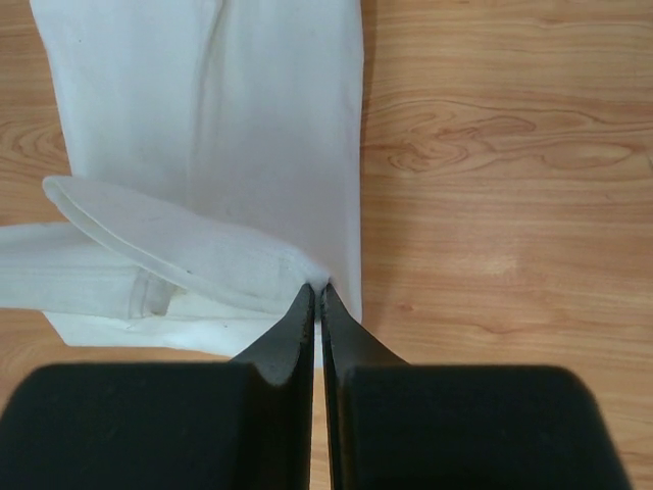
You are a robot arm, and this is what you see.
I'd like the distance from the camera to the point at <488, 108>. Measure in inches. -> 8.7 inches
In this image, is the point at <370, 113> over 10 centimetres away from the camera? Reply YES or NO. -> YES
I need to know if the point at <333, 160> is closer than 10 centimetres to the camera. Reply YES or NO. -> NO
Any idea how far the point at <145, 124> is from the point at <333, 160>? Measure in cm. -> 13.0 centimetres
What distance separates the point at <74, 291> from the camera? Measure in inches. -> 7.0 inches
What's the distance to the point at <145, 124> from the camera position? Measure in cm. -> 26.2 centimetres
